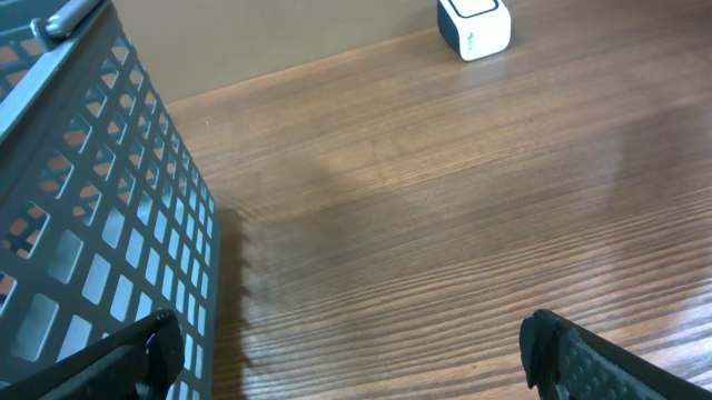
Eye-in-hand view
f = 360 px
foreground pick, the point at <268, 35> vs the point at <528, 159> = The point at <528, 159>.
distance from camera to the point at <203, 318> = 32.0 cm.
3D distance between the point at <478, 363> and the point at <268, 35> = 61.4 cm.
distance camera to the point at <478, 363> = 30.3 cm.
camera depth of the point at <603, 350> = 7.0 cm.
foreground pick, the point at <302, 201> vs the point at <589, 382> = The point at <589, 382>.
